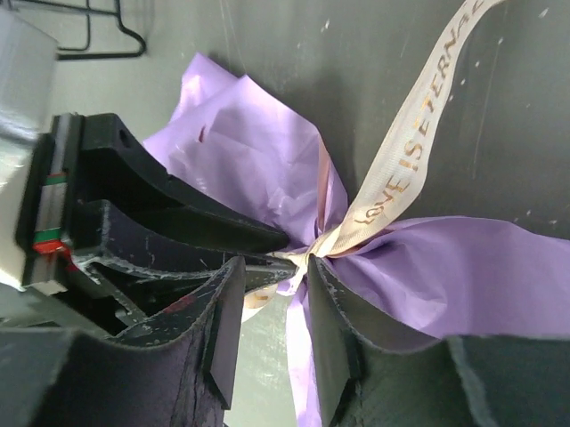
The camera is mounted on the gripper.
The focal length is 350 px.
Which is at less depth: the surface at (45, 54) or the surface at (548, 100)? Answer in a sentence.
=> The nearer to the camera, of the surface at (45, 54) and the surface at (548, 100), is the surface at (45, 54).
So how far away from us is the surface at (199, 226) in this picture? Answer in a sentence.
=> Looking through the camera, the surface at (199, 226) is about 0.175 m away.
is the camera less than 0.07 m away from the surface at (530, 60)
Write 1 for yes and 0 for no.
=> 0
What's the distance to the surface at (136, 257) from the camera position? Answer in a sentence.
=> Judging by eye, the surface at (136, 257) is 0.125 m from the camera.
